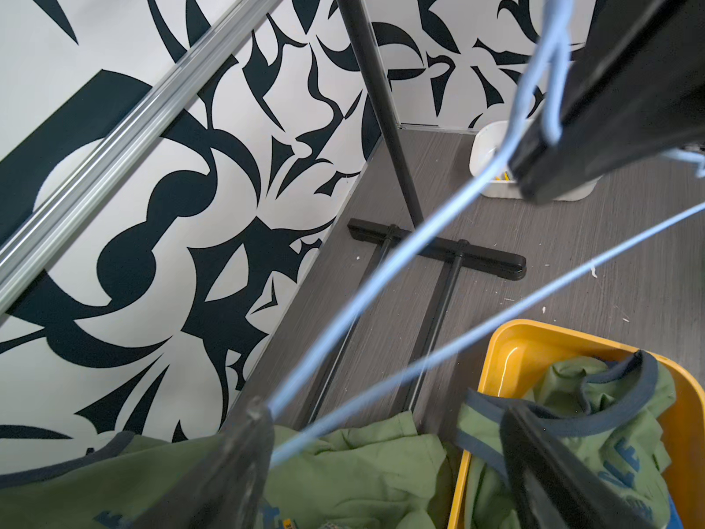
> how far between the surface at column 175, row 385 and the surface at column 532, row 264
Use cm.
Approximately 67cm.
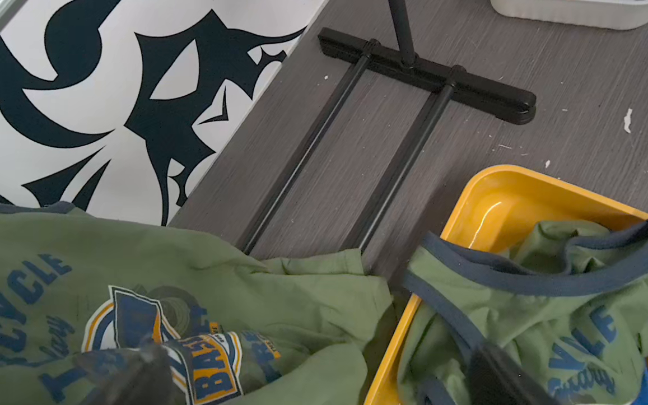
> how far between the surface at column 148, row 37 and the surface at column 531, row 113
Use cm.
Approximately 57cm.
